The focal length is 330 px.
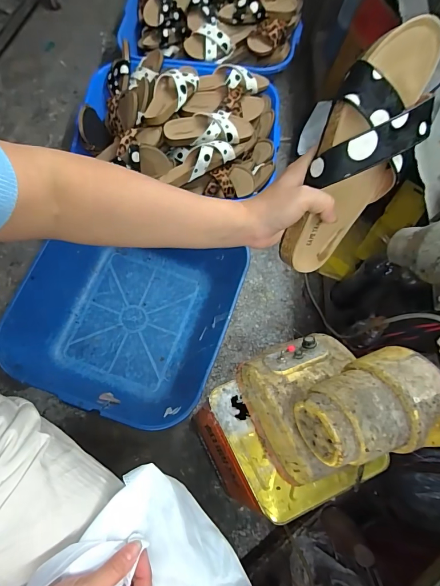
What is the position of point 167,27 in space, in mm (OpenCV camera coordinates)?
(-205, -870, 1294)

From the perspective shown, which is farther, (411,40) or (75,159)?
(411,40)

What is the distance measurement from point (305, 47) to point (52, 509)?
6.072 feet

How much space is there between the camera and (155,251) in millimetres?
1074

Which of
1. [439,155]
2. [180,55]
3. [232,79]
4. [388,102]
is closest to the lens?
[388,102]

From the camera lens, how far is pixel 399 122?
371 millimetres

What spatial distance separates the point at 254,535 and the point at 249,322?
0.58 metres

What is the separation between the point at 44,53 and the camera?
4.994 ft

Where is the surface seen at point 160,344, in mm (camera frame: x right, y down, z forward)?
(-183, 164, 945)

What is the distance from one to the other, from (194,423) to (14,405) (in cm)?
55.6

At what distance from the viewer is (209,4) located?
131.9cm

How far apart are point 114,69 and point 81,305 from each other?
76.6 centimetres

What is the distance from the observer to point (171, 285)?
1046 millimetres

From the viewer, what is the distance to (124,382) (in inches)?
34.32

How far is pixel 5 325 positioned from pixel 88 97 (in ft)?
2.78

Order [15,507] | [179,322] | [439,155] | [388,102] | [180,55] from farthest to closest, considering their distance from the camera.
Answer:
1. [180,55]
2. [179,322]
3. [439,155]
4. [388,102]
5. [15,507]

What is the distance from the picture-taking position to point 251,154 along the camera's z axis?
1.14 m

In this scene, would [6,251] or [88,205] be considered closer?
[88,205]

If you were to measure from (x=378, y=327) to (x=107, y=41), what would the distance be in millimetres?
1603

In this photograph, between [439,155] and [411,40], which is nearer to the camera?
[411,40]

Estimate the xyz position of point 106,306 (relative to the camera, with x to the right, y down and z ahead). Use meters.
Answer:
(-0.354, 0.054, 0.972)

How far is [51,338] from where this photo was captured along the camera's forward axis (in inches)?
34.41

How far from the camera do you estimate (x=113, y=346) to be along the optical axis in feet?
3.02
